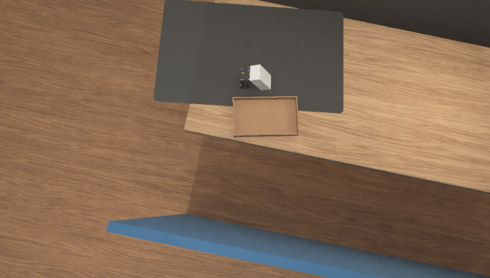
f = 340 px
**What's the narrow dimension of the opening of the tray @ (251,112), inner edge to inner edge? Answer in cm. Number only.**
13

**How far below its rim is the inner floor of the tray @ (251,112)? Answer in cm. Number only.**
2

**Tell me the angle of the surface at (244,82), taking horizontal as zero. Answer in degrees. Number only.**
88

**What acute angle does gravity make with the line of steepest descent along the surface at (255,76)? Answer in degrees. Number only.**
63

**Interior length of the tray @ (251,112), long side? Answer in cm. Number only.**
22

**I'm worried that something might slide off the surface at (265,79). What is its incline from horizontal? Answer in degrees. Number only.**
63

